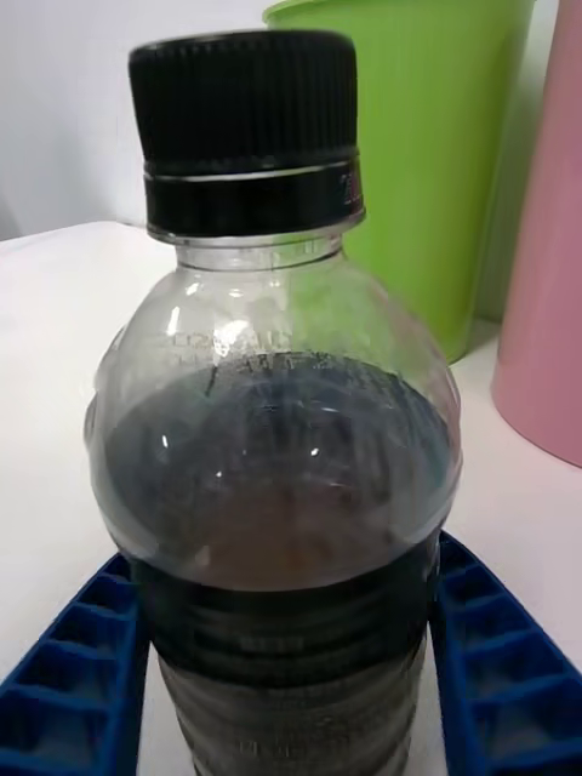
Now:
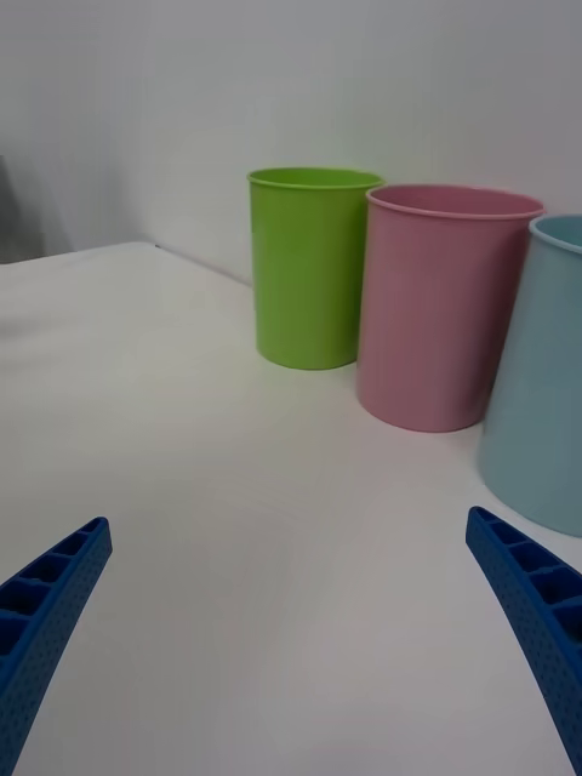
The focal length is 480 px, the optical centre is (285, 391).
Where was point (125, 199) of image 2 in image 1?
[79, 167]
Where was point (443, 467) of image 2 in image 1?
out of view
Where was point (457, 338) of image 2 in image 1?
out of view
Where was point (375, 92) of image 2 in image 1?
out of view
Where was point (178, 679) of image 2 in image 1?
out of view
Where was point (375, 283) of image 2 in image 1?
out of view
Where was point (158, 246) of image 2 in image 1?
[127, 224]
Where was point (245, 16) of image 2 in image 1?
out of view
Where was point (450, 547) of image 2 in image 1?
out of view
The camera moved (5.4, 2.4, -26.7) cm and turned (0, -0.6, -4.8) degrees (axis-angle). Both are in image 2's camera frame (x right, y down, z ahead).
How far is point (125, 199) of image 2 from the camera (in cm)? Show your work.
In image 1: (79, 167)
Lens distortion: small
Corrected for the turn = (79, 167) rotated by (0, 0.6, 4.8) degrees = (104, 152)
Parallax in y = 152 - 199 = -47 px
Pixels from centre = 152 - 391 = -239 px
Depth = (focal length * move down - pixels from centre * move ahead) / parallax = (480 * 2.4 - (-239) * (-26.7)) / (-47) = (1152 - 6381.3) / (-47) = -5229.3 / (-47) = 111.3 cm
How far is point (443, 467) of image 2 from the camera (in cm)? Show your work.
In image 1: out of view, so can't triangulate
Depth by eye ~ 45.6 cm
